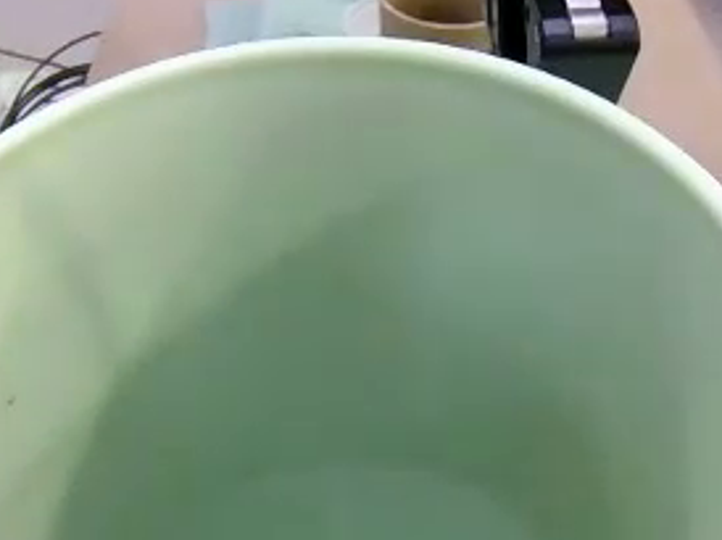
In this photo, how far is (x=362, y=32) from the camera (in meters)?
0.800

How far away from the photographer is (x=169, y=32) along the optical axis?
87.7 centimetres

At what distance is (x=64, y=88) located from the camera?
988 millimetres

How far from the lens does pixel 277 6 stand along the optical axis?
33.87 inches

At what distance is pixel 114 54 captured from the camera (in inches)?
33.56
